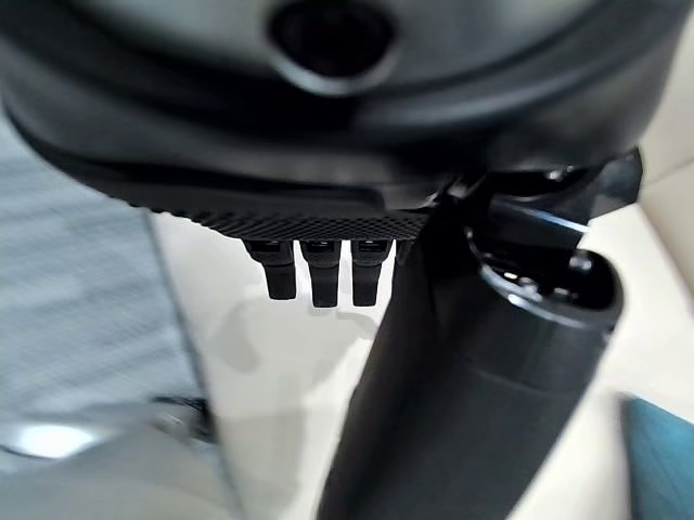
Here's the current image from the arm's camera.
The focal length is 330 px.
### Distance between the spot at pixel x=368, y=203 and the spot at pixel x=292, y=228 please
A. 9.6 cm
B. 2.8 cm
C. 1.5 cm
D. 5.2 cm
B.

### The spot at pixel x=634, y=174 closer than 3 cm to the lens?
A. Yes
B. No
B.

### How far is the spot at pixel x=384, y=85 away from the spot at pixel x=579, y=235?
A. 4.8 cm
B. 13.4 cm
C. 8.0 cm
A.

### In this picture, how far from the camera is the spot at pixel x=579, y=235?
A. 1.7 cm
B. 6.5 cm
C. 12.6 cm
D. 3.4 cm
B.

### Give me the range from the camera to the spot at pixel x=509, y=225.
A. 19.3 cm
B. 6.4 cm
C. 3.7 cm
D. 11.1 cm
B.

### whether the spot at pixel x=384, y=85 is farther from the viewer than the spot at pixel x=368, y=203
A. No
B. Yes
A.

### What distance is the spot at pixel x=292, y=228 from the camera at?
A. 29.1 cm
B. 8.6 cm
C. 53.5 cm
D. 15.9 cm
B.

